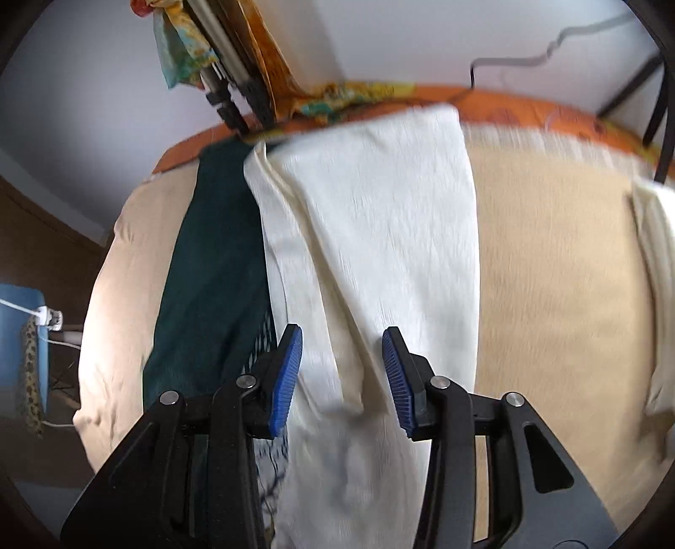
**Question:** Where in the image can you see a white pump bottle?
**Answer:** white pump bottle not visible

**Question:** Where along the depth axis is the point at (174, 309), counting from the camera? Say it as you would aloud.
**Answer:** twenty-one centimetres

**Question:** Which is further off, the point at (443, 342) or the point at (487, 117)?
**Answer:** the point at (487, 117)

